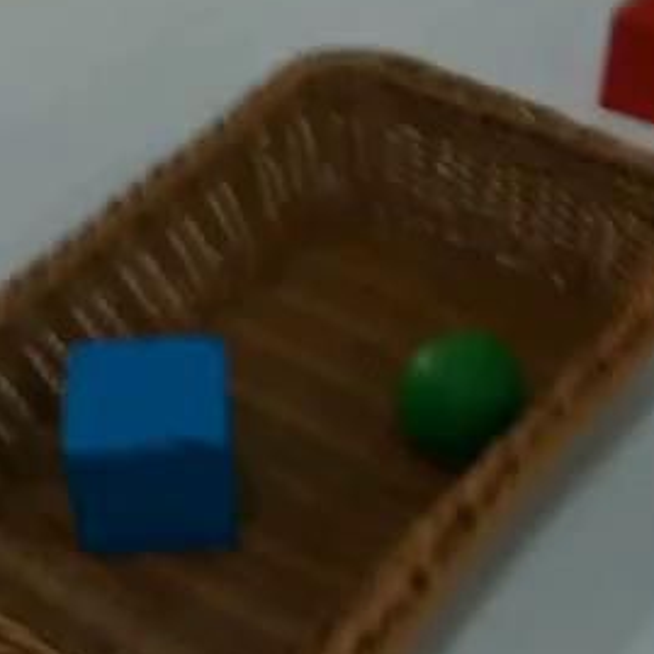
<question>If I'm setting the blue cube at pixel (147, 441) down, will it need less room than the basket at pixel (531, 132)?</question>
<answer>Yes</answer>
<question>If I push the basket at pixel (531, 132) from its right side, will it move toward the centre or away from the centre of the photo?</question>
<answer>Toward the centre</answer>
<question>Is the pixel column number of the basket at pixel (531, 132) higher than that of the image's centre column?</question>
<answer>Yes</answer>
